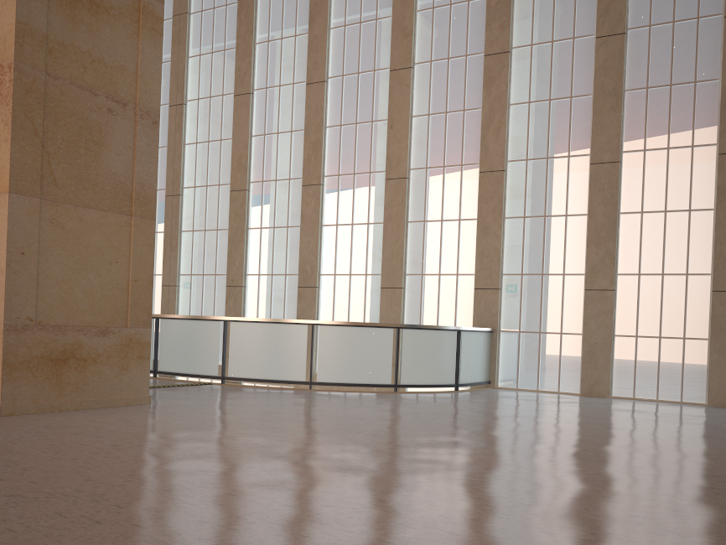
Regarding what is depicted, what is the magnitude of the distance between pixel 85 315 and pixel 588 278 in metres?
13.4

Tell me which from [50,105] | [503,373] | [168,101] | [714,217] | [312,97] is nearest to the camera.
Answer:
[50,105]

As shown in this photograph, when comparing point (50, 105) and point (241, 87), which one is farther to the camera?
point (241, 87)

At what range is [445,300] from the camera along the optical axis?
22.9 m

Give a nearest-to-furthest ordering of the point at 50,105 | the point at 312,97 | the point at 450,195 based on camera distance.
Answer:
1. the point at 50,105
2. the point at 450,195
3. the point at 312,97

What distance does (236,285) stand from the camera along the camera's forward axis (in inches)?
1070

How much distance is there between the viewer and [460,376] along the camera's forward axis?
20.0 m

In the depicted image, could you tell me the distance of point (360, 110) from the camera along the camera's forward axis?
2514 cm

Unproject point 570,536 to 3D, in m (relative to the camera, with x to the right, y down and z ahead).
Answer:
(1.69, 2.15, 5.87)

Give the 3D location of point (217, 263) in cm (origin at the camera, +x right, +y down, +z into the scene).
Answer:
(-543, -31, 2795)

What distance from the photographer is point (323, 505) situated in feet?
21.7

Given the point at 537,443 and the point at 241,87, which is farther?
the point at 241,87

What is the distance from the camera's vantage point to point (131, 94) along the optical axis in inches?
553

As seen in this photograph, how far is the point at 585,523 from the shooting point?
6.30 meters

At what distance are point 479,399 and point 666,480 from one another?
9.48 meters

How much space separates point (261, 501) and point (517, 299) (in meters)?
16.0

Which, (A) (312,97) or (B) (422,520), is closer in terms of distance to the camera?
(B) (422,520)

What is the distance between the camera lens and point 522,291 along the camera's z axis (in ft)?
70.9

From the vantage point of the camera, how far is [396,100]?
24285 mm

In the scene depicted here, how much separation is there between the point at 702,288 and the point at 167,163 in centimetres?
2000

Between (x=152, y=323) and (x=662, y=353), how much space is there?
1386 cm

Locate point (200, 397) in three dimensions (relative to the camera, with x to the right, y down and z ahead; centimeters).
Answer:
(-345, 267, 1569)

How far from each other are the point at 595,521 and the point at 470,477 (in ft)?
6.44
